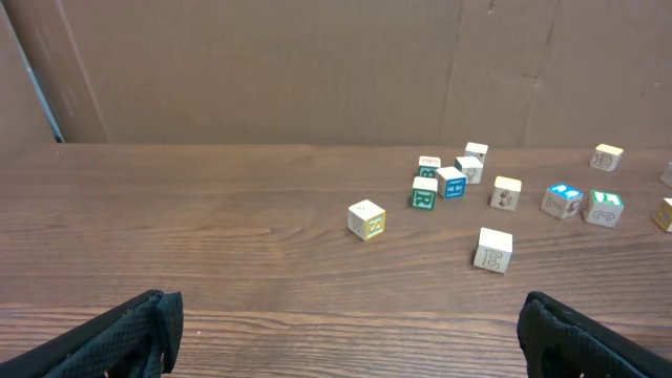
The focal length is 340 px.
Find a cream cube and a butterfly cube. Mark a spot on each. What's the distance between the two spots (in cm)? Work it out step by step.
Cream cube: pixel (507, 185), depth ≈ 43.2 cm
Butterfly cube: pixel (561, 204), depth ≈ 41.3 cm
Difference across the image ≈ 6.1 cm
Depth difference = 43.2 - 41.3 = 1.9 cm
Total distance = √(difference across the image² + depth difference²) = √(6.1² + 1.9²) = 6.4 cm
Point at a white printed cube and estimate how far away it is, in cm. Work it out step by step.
Location: (496, 240)
Edge pixels: (489, 269), (498, 231)
Apparent size = √((498 - 489)² + (269 - 231)²) = 39 px
Physical size ≈ 3.9 cm
Distance = focal length · physical size / apparent size = 340 · 3.9 / 39 = 34.0 cm
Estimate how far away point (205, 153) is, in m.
0.593
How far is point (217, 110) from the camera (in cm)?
64.1
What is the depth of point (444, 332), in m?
0.282
